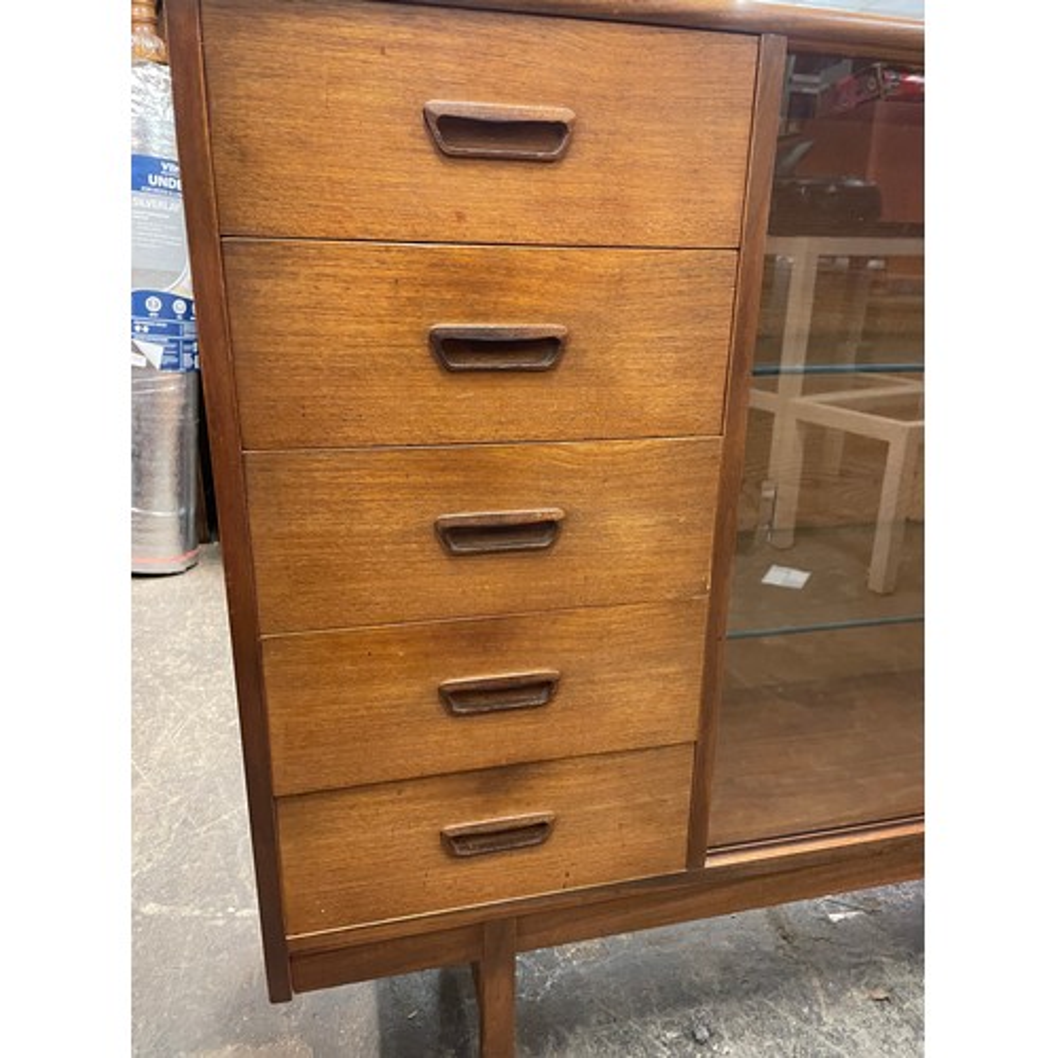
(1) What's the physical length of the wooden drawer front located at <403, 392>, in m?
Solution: 0.3m
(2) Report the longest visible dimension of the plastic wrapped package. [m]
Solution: 0.8m
